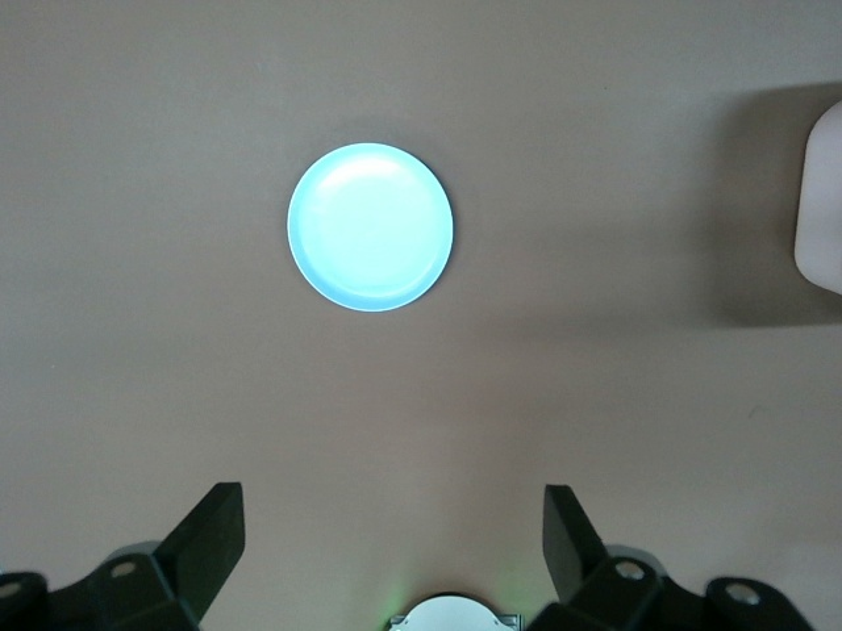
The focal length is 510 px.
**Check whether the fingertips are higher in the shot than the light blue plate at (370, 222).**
no

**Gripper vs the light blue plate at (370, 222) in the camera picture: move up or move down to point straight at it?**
up

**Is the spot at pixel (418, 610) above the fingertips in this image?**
no

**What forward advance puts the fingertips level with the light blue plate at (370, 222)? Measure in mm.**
about 422mm

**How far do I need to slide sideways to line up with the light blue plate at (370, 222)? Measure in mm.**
left 52mm

